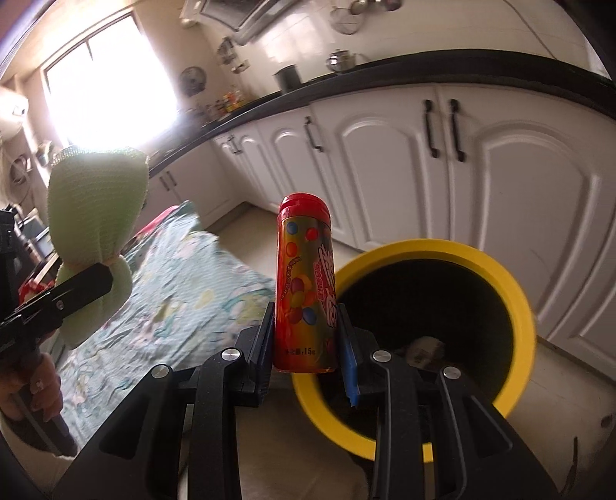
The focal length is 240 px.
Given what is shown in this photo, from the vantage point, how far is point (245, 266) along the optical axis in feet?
1.17

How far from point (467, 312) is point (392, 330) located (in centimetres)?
14.2

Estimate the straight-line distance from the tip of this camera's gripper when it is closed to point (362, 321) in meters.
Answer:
0.24

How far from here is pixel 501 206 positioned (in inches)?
13.78

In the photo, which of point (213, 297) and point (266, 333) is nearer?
point (266, 333)

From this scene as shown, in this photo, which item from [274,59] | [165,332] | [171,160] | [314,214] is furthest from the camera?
[171,160]

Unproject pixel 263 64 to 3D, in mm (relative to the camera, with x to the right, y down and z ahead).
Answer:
(-311, -1385, 1305)

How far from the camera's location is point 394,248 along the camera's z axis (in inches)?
12.16

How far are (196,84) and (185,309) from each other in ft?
7.53

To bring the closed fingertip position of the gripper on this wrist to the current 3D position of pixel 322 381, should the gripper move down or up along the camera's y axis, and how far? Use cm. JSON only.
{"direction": "down", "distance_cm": 10.7}

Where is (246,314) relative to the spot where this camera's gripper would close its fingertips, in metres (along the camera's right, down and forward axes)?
(-0.068, 0.034, 0.127)

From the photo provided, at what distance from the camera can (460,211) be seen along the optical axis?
45.1 centimetres

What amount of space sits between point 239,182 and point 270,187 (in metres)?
0.48

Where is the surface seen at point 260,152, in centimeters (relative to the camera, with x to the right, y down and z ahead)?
(-22.1, -48.1, 105.5)

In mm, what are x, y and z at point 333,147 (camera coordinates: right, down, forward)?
(84, -316, 661)

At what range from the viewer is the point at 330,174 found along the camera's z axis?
2.507ft

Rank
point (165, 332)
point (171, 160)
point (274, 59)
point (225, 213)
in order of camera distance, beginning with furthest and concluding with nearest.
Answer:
point (225, 213)
point (171, 160)
point (274, 59)
point (165, 332)

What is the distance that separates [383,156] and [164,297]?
1.875 ft

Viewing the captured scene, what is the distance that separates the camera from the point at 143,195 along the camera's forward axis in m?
0.12

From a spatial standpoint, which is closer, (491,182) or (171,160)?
(491,182)

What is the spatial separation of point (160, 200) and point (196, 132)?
80.7cm

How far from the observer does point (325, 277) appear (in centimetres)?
10.7

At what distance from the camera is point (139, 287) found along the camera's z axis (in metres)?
0.40

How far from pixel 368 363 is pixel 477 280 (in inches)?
9.97

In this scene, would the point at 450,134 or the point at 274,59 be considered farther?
the point at 274,59

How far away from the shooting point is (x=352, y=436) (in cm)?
15.7

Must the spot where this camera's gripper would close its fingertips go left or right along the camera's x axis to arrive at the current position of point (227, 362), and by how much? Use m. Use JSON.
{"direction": "left", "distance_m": 0.028}
